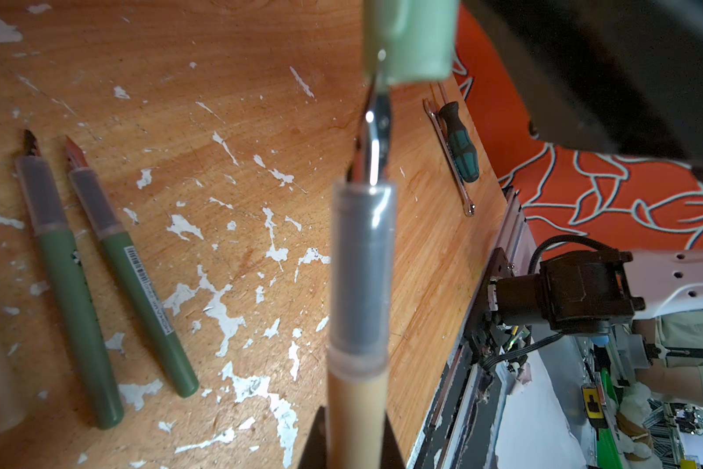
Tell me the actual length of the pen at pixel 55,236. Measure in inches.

Looks like 4.7 in.

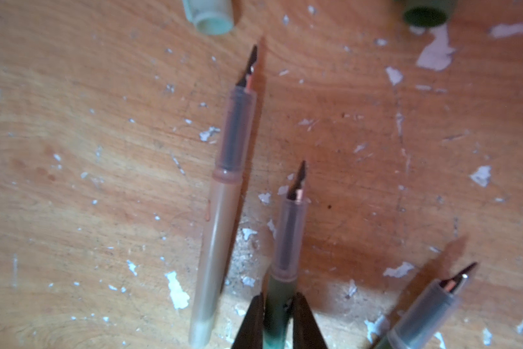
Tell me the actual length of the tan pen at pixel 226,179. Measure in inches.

Looks like 4.9 in.

